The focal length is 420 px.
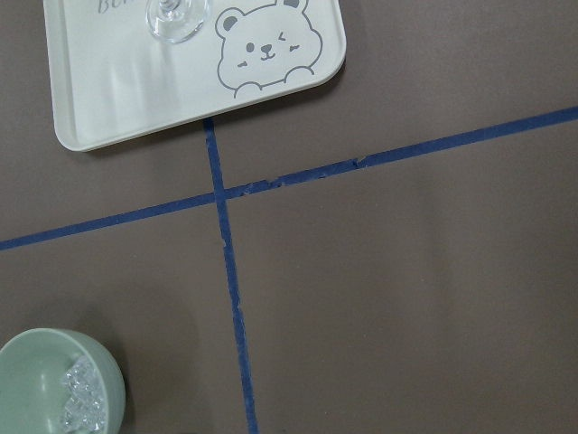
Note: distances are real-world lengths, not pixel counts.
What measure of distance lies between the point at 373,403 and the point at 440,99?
0.256m

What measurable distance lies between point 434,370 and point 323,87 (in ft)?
0.841

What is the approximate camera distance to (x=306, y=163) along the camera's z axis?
373mm

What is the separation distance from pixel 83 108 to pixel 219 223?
201mm

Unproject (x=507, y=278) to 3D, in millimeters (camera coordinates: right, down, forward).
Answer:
(168, 49, 324)

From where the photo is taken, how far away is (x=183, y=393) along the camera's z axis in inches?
15.21

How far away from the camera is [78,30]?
0.453 meters

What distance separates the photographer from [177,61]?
416 millimetres

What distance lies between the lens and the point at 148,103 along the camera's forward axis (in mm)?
420

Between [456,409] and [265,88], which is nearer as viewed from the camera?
[456,409]

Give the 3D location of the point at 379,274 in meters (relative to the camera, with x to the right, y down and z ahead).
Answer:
(0.075, 0.049, 0.349)

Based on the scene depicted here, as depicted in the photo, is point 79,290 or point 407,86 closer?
point 407,86

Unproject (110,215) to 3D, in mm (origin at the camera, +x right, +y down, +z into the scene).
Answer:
(-182, 0, 423)

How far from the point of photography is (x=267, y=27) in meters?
0.393

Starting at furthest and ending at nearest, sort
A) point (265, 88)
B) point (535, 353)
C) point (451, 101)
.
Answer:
point (265, 88) > point (451, 101) > point (535, 353)

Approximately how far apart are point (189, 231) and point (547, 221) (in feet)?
0.999

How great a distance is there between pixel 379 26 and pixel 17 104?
401mm

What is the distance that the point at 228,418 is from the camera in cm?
37.3

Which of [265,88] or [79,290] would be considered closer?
[265,88]

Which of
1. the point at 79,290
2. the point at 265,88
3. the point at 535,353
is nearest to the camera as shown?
the point at 535,353

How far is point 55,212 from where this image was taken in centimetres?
44.2

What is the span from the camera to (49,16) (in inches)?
17.87

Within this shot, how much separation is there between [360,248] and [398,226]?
0.119 ft
